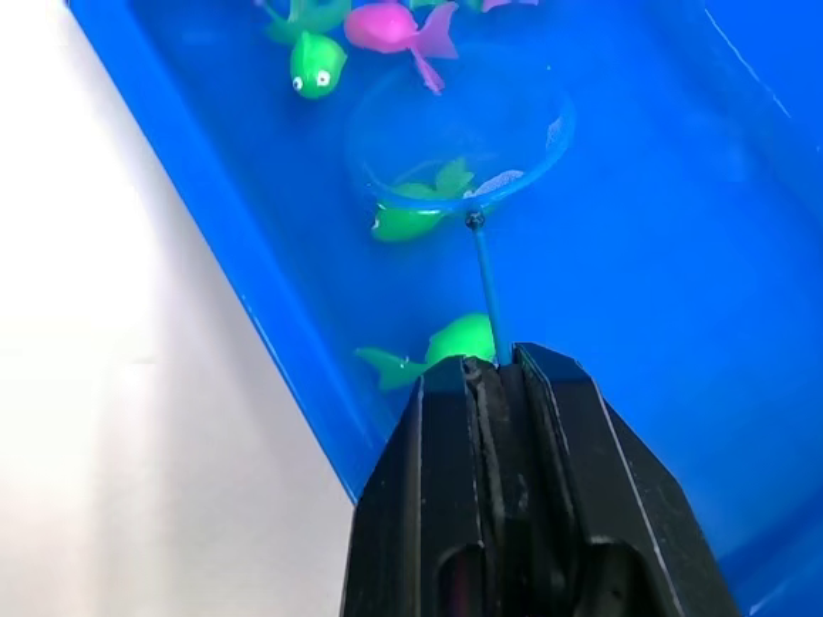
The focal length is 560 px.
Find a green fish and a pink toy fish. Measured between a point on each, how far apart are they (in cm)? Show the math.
Green fish: pixel (317, 57), depth ≈ 17.0 cm
Pink toy fish: pixel (384, 27), depth ≈ 17.5 cm
Offset in the image plane ≈ 2.3 cm
Depth offset = 17.5 - 17.0 = 0.5 cm
Distance = sqrt(offset in the image plane^2 + depth offset^2) = sqrt(2.3^2 + 0.5^2) = 2.4 cm
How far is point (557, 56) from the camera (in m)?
0.194
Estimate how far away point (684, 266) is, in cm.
18.5
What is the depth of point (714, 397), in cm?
17.6
